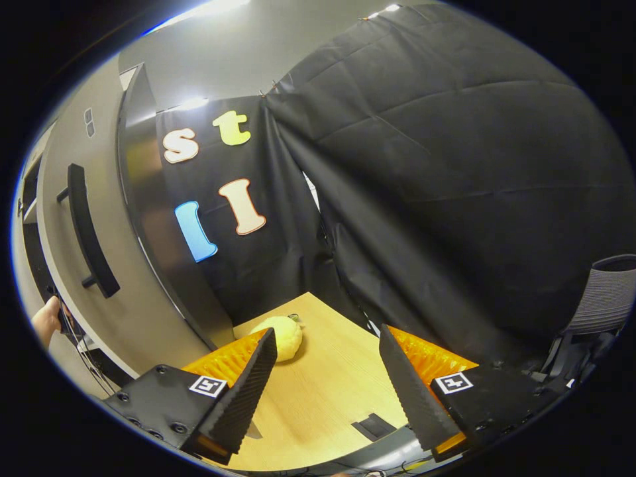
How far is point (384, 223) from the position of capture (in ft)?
2.51

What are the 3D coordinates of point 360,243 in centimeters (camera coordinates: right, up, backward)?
(18.2, -2.4, -88.9)

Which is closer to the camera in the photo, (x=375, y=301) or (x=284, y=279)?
(x=375, y=301)

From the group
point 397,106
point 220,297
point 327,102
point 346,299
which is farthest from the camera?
point 346,299

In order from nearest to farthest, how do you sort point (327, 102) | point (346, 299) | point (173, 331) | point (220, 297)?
point (173, 331)
point (327, 102)
point (220, 297)
point (346, 299)

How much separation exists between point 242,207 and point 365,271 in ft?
2.33

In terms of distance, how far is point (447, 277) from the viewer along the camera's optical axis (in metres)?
0.61

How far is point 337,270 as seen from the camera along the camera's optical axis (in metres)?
1.07

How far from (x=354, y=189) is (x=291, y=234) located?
486mm

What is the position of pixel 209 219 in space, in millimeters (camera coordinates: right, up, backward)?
(-526, 106, -929)

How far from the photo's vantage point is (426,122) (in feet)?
1.56

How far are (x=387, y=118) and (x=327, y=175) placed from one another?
0.41 m

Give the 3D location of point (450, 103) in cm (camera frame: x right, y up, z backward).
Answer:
(36.6, 44.1, -38.9)

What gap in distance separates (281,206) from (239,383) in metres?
1.12

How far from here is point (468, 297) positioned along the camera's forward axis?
0.56 m

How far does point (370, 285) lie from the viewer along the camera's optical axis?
910mm

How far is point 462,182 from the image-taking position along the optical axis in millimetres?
464

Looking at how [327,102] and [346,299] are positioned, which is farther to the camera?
[346,299]

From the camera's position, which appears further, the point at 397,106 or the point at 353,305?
the point at 353,305

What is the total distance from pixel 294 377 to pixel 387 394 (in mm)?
253

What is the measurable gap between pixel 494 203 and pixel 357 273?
0.69 m

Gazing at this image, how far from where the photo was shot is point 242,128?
108.0 centimetres

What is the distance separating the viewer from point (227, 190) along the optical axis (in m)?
1.00
